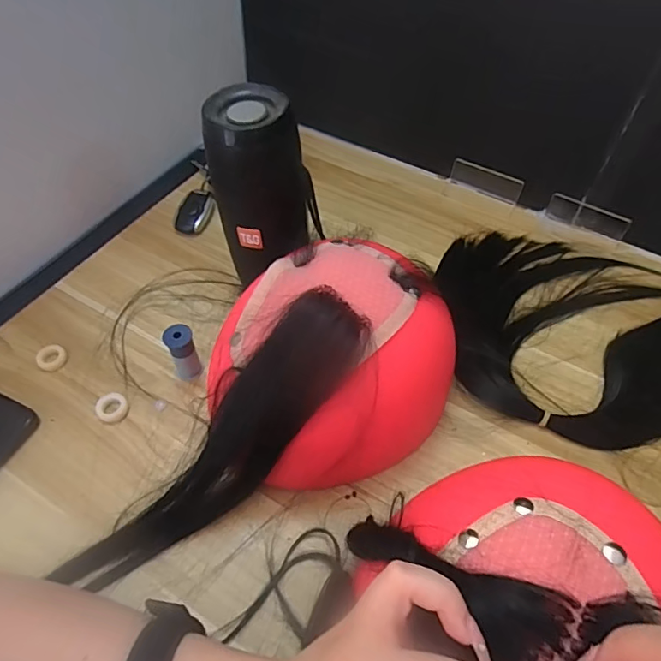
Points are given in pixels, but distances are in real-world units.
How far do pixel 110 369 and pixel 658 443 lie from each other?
17.72 inches

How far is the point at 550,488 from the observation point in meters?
0.278

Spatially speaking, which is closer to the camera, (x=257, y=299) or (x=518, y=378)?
(x=257, y=299)

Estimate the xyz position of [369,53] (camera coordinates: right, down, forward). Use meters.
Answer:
(0.045, -0.323, 0.567)

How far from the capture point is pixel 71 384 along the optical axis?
0.399 m

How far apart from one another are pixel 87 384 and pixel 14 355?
2.97 inches

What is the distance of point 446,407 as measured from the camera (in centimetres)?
39.3

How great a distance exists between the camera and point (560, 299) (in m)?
0.472

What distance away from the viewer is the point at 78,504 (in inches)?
13.59

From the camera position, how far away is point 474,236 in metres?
0.520

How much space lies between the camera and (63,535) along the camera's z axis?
0.330 metres

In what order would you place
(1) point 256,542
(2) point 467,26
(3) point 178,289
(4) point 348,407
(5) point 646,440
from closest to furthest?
(4) point 348,407
(1) point 256,542
(5) point 646,440
(3) point 178,289
(2) point 467,26

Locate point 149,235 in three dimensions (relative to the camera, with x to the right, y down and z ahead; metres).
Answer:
(-0.189, -0.099, 0.506)

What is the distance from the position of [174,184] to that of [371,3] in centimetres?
29.7

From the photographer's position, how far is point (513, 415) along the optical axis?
0.389m

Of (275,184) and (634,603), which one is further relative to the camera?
(275,184)

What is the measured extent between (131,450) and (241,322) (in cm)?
14.5

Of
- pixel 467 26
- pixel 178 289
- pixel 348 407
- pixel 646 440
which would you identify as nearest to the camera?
pixel 348 407

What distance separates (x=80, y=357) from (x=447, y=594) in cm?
35.5

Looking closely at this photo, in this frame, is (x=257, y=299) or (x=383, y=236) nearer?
(x=257, y=299)

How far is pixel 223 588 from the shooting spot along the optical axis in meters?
0.317

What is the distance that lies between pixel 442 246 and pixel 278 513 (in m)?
0.316

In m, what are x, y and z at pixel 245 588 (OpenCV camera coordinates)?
(-0.055, 0.168, 0.316)
